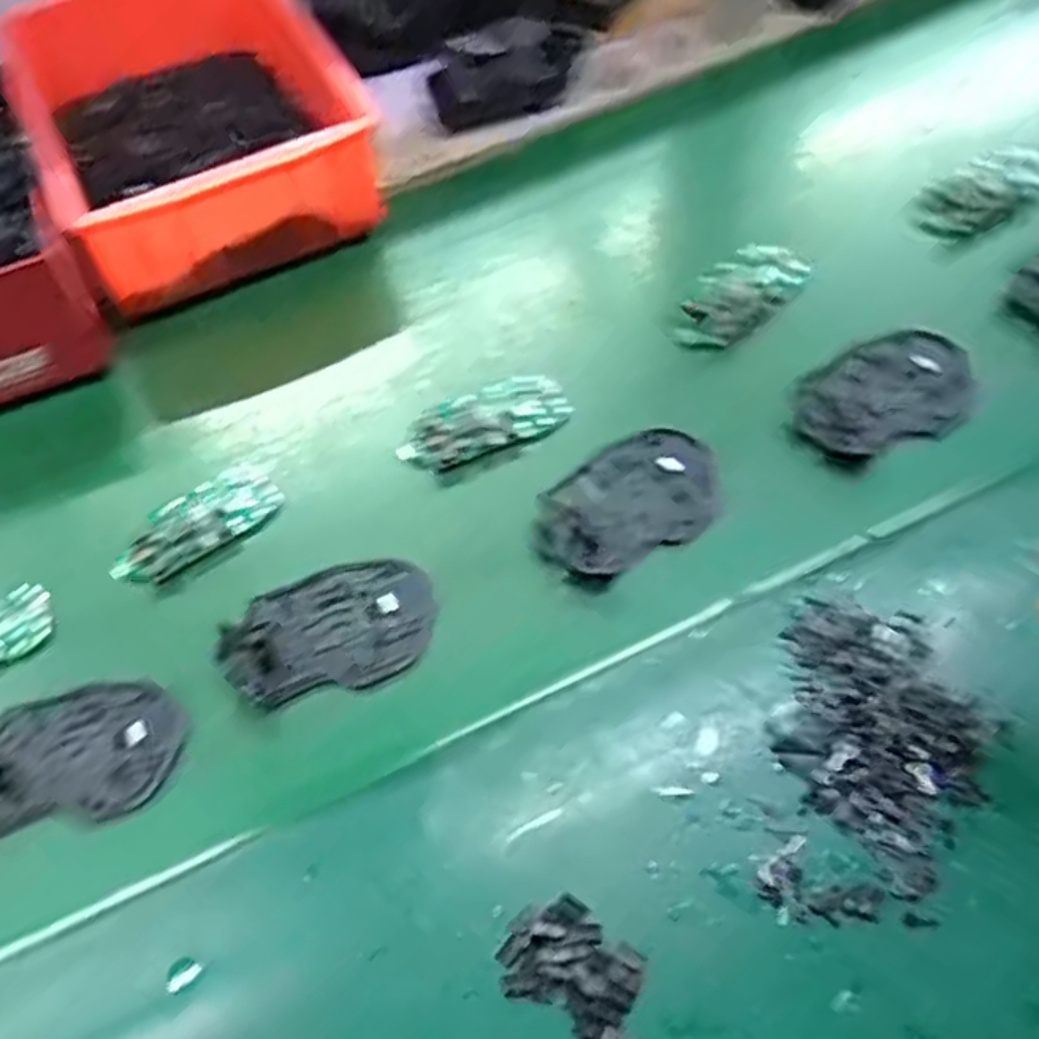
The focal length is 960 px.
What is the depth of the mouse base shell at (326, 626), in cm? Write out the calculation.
Endpoints: (216, 662), (438, 607)
Physical span ~ 12.4 cm
Span in the image = sqrt((438 - 216)**2 + (662 - 607)**2) = 229 px
Distance = focal length * physical span / span in the image = 960 * 12.4 / 229 = 52.0 cm
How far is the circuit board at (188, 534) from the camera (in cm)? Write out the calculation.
Endpoints: (111, 576), (273, 482)
Physical span ~ 11.0 cm
Span in the image = sqrt((273 - 111)**2 + (576 - 482)**2) = 187 px
Distance = focal length * physical span / span in the image = 960 * 11.0 / 187 = 56.5 cm
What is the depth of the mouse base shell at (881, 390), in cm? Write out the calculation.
Endpoints: (789, 430), (971, 366)
Physical span ~ 11.5 cm
Span in the image = sqrt((971 - 789)**2 + (430 - 366)**2) = 193 px
Distance = focal length * physical span / span in the image = 960 * 11.5 / 193 = 57.2 cm
